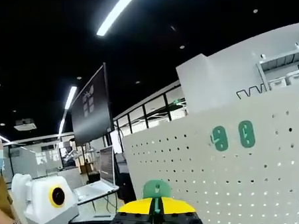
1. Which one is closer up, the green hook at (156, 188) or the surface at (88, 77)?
the green hook at (156, 188)
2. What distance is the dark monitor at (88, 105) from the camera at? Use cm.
around 79.3 cm
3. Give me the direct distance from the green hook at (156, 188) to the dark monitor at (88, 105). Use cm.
around 78.2 cm
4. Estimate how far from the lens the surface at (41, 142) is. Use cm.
around 441.8 cm
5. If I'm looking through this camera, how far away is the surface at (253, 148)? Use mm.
around 176 mm
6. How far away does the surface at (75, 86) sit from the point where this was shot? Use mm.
around 2859 mm
